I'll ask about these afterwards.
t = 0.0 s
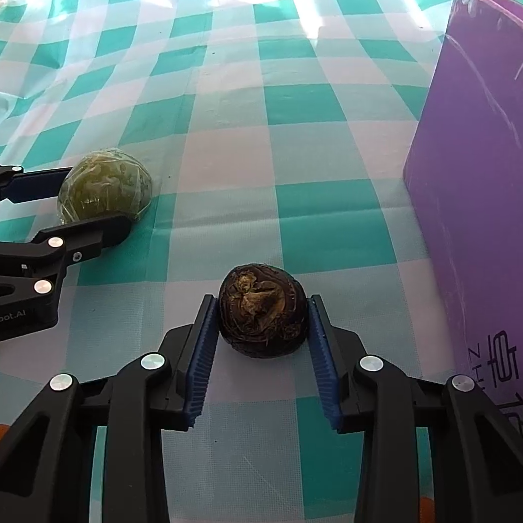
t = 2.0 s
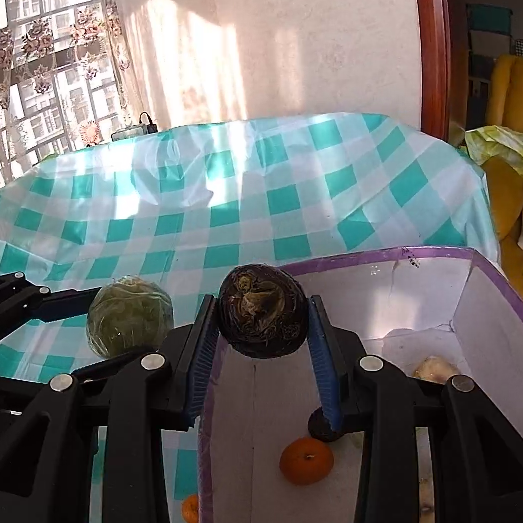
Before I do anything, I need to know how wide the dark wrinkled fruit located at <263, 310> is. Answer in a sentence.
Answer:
In reality, the dark wrinkled fruit located at <263, 310> is 1.3 in wide.
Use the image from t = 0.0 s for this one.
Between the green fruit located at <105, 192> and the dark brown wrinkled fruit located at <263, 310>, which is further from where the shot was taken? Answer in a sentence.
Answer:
Measured from the camera, the farther of the dark brown wrinkled fruit located at <263, 310> and the green fruit located at <105, 192> is the green fruit.
